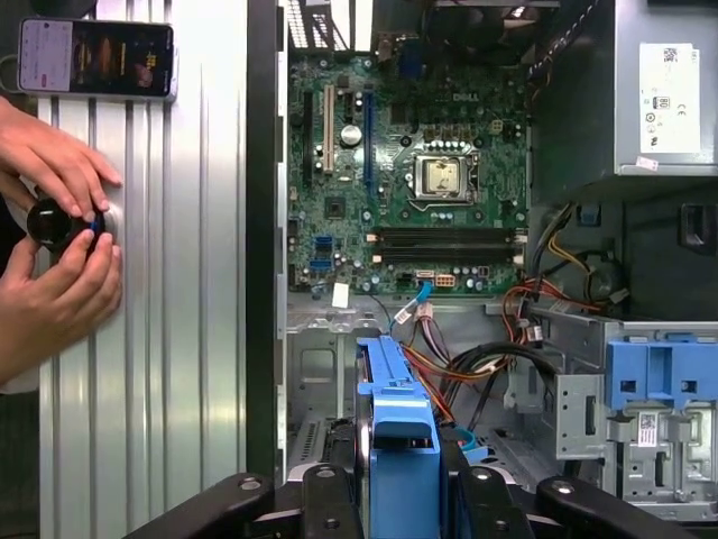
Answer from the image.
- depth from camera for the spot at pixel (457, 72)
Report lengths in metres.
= 0.459
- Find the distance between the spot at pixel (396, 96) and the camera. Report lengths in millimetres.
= 460
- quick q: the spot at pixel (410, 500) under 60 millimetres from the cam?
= No.
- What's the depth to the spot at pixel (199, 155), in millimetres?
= 473
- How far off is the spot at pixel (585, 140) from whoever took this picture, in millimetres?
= 358
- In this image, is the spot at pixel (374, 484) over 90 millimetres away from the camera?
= Yes.
